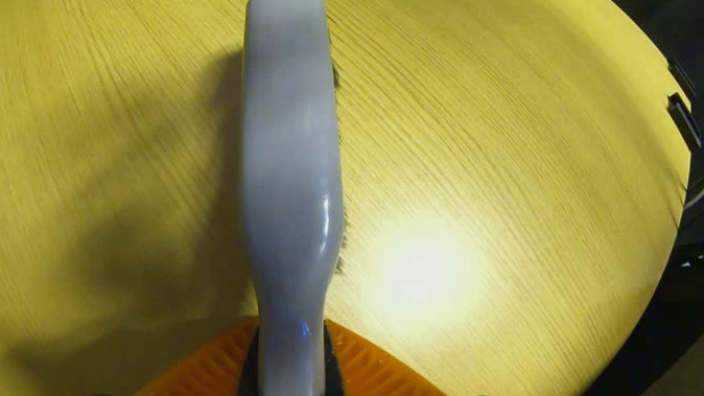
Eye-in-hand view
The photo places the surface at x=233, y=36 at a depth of 16.8 cm.
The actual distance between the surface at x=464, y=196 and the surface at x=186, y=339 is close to 16.5 cm.
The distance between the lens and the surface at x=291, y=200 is 10.2 cm.
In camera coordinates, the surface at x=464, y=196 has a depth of 18.2 cm.
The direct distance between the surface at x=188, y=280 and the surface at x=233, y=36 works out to 15.7 cm.
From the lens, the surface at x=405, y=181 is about 17.5 cm away.
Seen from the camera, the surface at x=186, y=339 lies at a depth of 12.8 cm.
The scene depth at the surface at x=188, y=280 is 13.4 cm.
